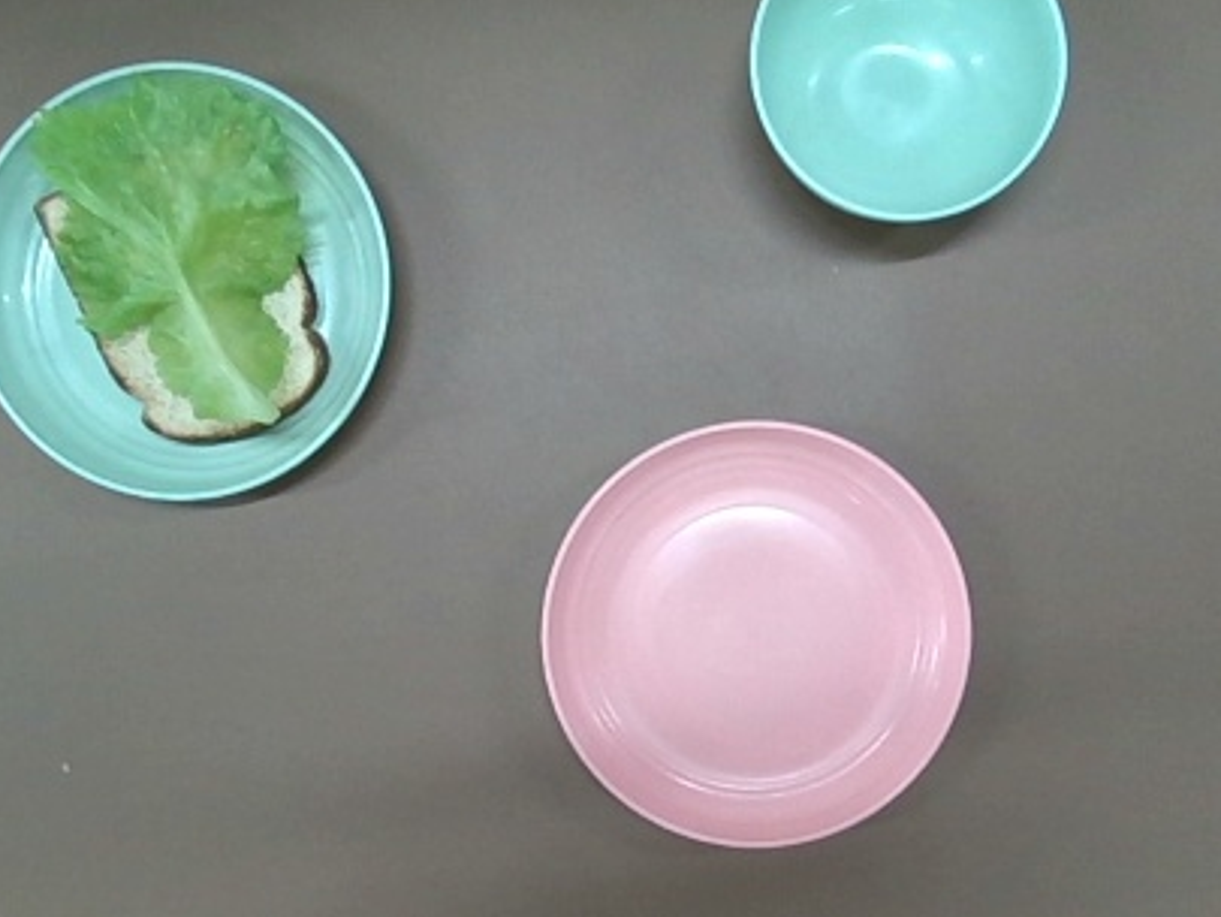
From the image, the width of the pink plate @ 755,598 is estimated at 19.8 centimetres.
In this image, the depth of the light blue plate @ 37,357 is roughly 54.7 centimetres.
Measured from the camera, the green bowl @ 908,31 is 53.0 centimetres away.
